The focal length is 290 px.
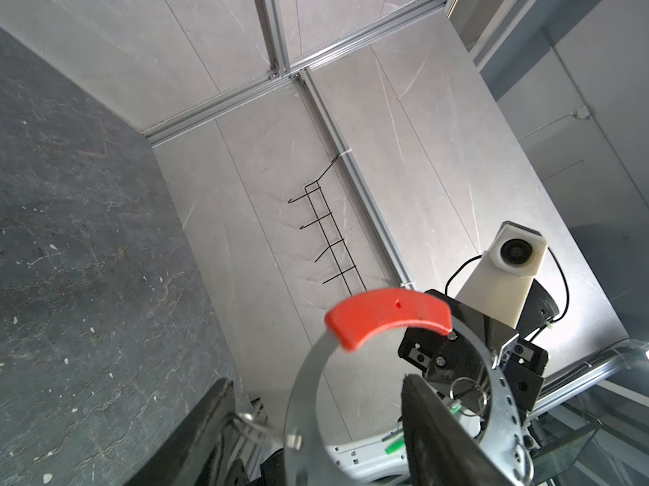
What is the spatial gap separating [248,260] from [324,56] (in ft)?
1.97

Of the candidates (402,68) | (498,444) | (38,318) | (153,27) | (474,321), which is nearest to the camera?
(498,444)

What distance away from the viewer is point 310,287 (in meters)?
0.78

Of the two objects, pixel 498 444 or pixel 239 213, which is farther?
pixel 239 213

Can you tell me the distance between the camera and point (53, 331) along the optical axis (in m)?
0.30

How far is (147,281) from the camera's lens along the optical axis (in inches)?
19.70

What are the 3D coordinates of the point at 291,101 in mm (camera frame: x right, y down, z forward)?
(-98, -389, 831)

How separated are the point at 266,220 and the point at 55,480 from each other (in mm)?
608

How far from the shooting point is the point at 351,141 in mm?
824

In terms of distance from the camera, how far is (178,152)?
818mm

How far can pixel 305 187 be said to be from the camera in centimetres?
80.9

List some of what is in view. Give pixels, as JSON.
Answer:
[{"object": "keyring", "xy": [300, 402]}]

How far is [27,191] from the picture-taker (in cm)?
33.9

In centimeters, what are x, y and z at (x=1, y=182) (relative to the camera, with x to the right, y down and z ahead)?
(-36.1, -6.3, 31.2)

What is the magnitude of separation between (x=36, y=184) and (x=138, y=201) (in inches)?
8.72

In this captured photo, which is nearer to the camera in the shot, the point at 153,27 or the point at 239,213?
the point at 153,27

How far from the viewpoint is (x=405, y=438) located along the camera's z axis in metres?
0.09

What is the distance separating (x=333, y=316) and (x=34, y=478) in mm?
316
